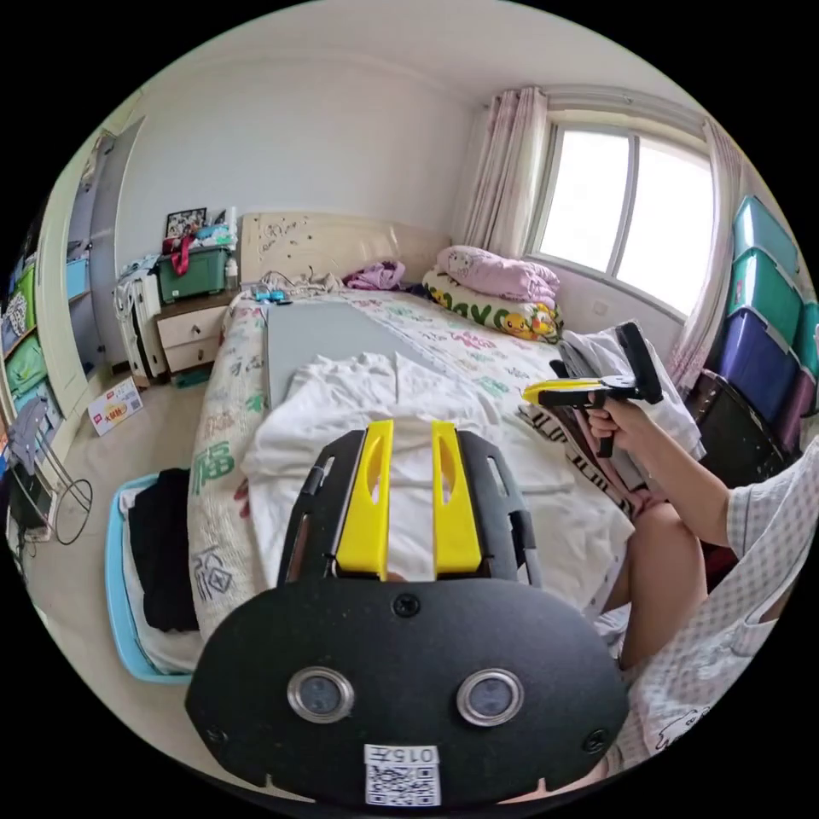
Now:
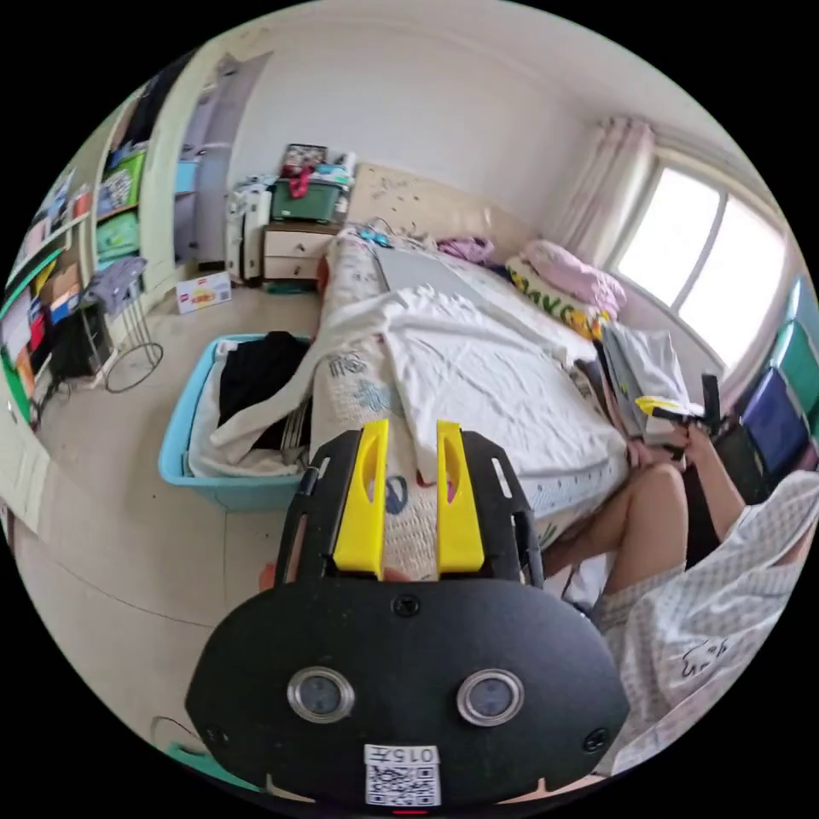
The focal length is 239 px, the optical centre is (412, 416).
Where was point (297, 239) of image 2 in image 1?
[190, 321]
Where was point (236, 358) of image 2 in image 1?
[137, 518]
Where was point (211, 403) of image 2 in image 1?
[132, 578]
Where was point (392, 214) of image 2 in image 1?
[286, 263]
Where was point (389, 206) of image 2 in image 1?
[282, 254]
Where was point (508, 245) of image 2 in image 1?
[419, 260]
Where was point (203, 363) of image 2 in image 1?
[113, 526]
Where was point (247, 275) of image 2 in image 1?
[154, 373]
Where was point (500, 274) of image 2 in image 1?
[418, 294]
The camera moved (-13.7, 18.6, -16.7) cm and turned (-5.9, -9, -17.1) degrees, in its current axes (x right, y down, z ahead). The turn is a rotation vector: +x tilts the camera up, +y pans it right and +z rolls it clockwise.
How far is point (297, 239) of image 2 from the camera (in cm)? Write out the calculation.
In image 1: (190, 321)
Lens distortion: too large to triangulate
Depth ≈ 124.2 cm
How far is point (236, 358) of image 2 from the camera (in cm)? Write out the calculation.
In image 1: (137, 518)
Lens distortion: too large to triangulate
Depth ≈ 58.4 cm
